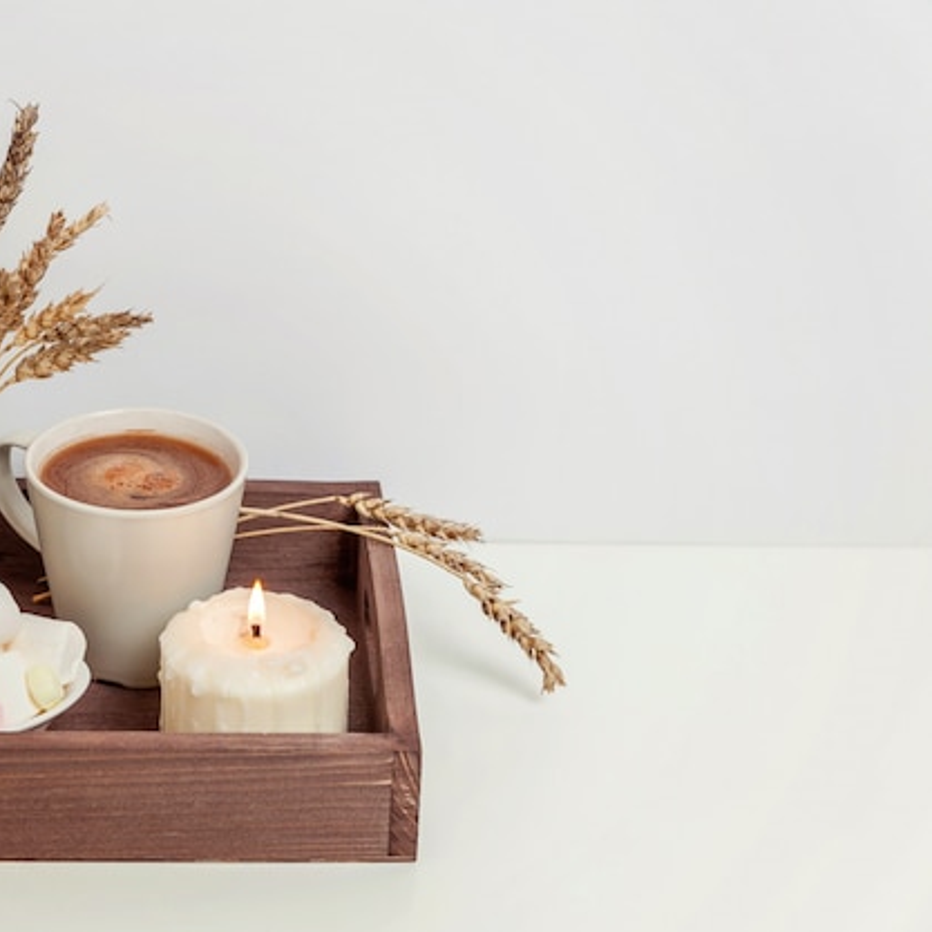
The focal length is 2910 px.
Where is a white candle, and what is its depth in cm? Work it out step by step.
Location: (253, 667)
Endpoints: (162, 667), (347, 664)
Size in pixels = √((347 − 162)² + (667 − 664)²) = 185 px
True size ≈ 7.4 cm
Distance from the camera = focal length × true size ÷ size in pixels = 2910 × 7.4 ÷ 185 = 116.4 cm
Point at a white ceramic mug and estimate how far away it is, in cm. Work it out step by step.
Location: (121, 541)
Endpoints: (68, 421), (157, 680)
Size in pixels = √((157 − 68)² + (680 − 421)²) = 274 px
True size ≈ 11.5 cm
Distance from the camera = focal length × true size ÷ size in pixels = 2910 × 11.5 ÷ 274 = 122.1 cm
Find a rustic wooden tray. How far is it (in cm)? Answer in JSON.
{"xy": [112, 738], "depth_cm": 111.8}
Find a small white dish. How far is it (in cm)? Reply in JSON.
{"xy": [25, 725], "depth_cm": 116.1}
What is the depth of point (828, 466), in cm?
136.7
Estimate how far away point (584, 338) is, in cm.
133.3
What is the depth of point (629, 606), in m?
1.322
